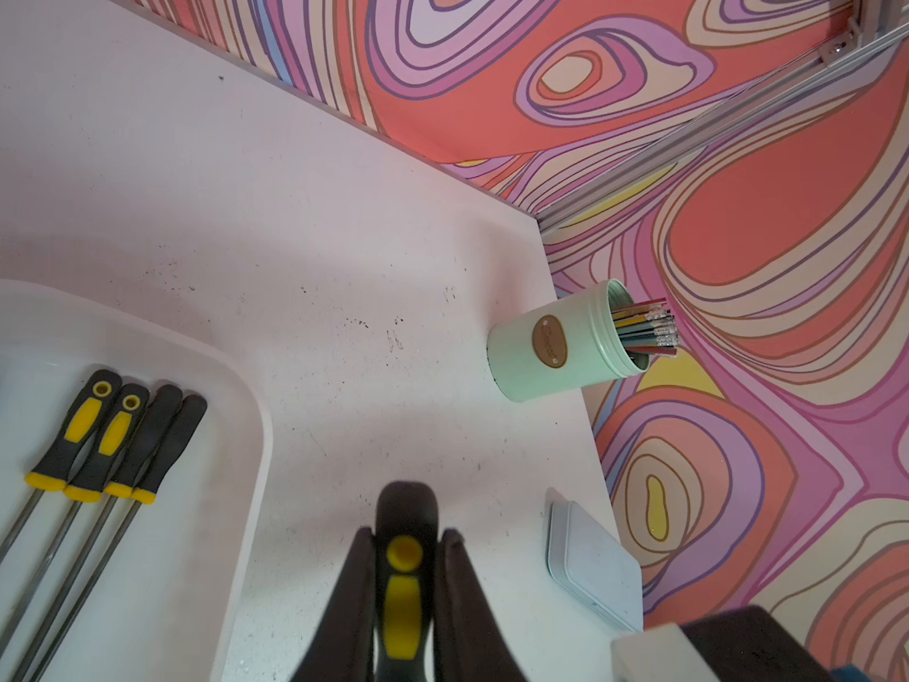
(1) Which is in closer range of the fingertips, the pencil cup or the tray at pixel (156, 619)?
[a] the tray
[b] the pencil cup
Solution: [a]
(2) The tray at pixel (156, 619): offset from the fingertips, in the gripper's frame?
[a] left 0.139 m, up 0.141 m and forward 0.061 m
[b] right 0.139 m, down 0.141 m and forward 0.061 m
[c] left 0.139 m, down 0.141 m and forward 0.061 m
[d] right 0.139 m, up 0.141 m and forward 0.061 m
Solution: [c]
